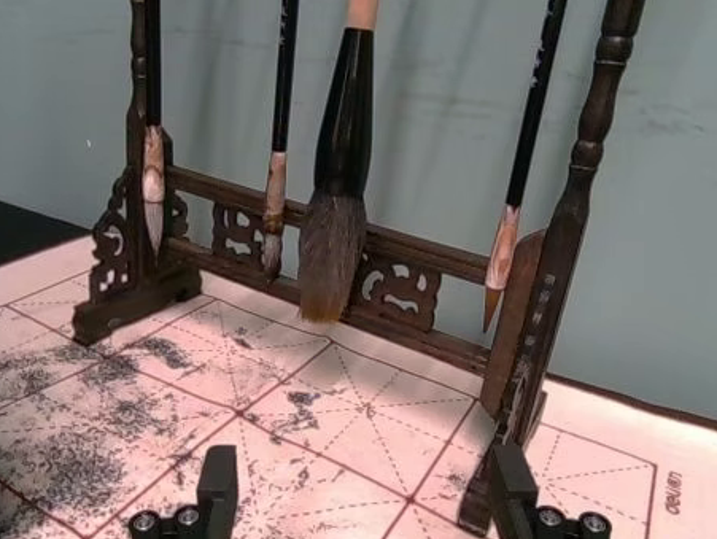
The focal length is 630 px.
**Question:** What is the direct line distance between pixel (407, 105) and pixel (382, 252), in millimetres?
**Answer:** 134

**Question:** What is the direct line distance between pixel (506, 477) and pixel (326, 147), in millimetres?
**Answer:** 177

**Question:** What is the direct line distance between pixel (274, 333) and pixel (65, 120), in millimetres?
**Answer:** 285

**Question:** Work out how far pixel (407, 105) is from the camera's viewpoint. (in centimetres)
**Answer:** 40.3

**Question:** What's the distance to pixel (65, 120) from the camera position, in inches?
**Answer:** 20.9

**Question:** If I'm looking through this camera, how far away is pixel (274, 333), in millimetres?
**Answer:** 415

